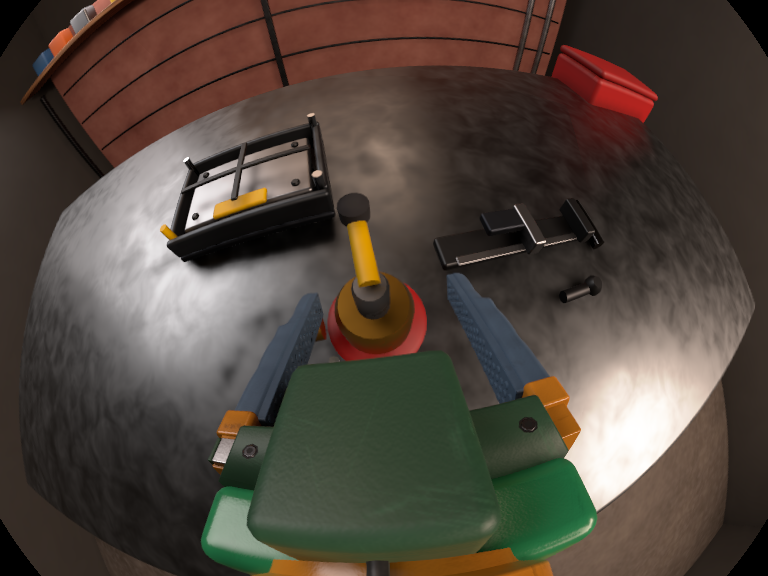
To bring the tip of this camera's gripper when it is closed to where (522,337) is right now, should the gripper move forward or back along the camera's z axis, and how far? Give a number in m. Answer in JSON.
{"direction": "forward", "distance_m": 0.096}

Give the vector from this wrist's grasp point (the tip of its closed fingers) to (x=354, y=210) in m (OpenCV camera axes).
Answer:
(-0.022, -0.063, 0.028)

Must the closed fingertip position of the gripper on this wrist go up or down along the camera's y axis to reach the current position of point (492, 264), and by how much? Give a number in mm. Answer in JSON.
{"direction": "up", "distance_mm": 33}

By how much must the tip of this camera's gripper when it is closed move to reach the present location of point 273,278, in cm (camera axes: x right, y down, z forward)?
(-13.1, -1.6, 13.5)

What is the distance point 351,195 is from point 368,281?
0.072 metres

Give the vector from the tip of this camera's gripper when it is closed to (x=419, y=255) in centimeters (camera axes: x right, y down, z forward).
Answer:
(4.1, -4.2, 14.1)

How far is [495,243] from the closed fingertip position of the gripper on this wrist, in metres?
0.193

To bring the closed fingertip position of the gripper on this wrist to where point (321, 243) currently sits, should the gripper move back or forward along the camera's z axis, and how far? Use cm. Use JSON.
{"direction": "forward", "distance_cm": 15.2}

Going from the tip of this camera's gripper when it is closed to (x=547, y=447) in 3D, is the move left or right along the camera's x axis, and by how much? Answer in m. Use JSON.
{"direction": "right", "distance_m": 0.036}

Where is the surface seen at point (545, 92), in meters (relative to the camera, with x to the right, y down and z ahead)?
(0.457, -0.553, 0.525)

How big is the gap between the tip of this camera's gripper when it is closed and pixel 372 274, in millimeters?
23

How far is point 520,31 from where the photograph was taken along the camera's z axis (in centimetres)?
148.7

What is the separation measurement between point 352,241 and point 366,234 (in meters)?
0.012

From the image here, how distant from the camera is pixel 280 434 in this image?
35 millimetres

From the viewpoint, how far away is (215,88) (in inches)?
60.20

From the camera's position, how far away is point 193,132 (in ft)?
1.599

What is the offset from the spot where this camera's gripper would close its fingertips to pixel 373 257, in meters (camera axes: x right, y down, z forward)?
(-0.007, -0.027, 0.026)

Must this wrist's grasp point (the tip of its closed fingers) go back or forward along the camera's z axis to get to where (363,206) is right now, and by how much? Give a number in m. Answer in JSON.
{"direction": "forward", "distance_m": 0.030}

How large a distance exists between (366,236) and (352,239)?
0.035 feet

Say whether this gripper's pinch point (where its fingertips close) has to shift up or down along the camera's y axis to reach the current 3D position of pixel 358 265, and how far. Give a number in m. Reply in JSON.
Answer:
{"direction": "up", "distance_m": 0.021}
